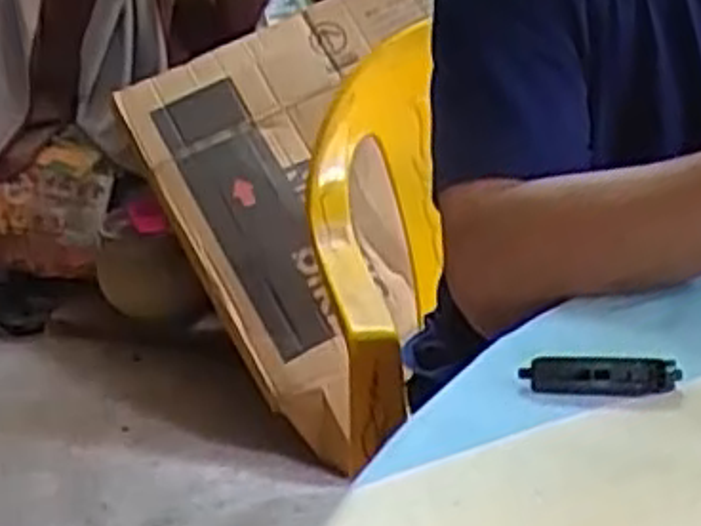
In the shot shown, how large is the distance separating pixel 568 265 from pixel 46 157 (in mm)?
2300

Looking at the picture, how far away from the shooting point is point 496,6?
795 millimetres

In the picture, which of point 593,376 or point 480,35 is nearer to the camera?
point 593,376

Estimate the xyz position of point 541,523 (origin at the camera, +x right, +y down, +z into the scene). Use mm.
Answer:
(78, 107, 439)

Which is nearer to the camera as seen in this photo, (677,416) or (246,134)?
(677,416)

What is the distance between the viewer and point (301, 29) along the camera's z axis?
229.0cm

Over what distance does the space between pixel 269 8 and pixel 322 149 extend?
1377 mm

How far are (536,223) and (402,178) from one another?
821 mm

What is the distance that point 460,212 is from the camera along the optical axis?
0.727 metres

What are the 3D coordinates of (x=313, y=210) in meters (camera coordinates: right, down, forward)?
(-0.046, -0.064, 1.328)

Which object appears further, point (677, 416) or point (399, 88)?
point (399, 88)

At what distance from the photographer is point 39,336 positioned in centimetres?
269.7

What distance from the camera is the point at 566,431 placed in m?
0.509

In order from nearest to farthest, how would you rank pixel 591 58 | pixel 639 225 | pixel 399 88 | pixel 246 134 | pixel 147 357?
pixel 639 225 < pixel 591 58 < pixel 399 88 < pixel 246 134 < pixel 147 357

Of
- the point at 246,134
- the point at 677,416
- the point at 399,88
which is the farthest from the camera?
the point at 246,134

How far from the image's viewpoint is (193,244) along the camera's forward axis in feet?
7.319

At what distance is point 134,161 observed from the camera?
2.581 m

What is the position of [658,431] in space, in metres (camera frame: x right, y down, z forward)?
(0.144, 0.079, 0.510)

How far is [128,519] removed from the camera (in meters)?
1.948

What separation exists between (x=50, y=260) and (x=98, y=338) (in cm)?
23.3

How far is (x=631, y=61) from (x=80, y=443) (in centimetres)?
155.4

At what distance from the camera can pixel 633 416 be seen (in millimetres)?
522

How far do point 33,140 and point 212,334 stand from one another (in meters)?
0.799
